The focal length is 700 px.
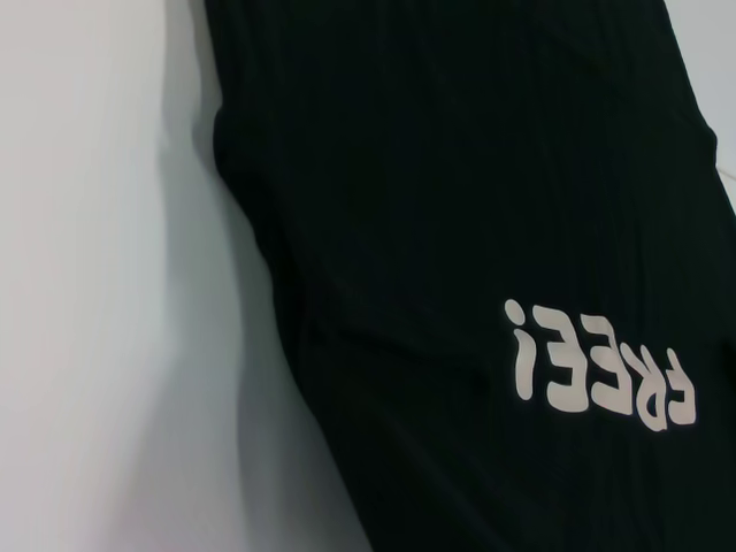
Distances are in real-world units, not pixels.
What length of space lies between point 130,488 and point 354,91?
19.7cm

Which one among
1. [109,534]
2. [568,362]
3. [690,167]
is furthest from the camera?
[690,167]

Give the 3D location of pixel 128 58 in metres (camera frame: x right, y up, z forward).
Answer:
(-0.079, 0.076, 0.242)

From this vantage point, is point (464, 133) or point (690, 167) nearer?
point (464, 133)

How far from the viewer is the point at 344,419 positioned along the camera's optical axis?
0.240 metres

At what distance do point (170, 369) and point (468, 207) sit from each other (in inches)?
7.19

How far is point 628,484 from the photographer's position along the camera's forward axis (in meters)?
0.346

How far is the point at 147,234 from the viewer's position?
22.2 centimetres

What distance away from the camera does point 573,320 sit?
36.7 cm

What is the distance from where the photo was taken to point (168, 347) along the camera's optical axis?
21.3cm

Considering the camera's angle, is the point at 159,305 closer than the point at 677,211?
Yes

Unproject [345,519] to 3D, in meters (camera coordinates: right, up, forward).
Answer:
(-0.005, -0.079, 0.234)

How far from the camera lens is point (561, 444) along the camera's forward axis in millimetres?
322

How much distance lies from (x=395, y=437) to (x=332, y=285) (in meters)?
0.058

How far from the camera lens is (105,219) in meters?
0.214

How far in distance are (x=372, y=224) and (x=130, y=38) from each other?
11.3 centimetres

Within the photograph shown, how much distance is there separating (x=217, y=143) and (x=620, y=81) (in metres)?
0.388

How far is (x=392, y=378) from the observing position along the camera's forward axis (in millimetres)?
265

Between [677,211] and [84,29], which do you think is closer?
[84,29]

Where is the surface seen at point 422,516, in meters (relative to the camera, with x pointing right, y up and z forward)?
(0.021, -0.079, 0.236)

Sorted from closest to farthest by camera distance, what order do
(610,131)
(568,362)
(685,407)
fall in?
(568,362) → (685,407) → (610,131)

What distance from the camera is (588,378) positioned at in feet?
1.165

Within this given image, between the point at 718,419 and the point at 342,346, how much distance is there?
11.78 inches
